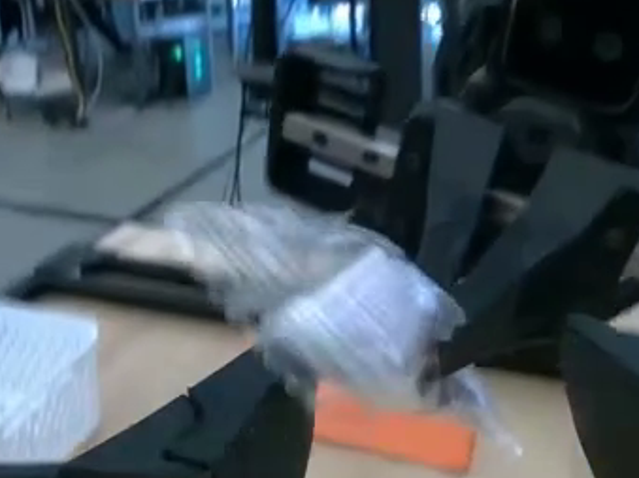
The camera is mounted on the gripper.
the flat orange block located at (394, 431) along-axis offset from the fingertips (inches): 11.9
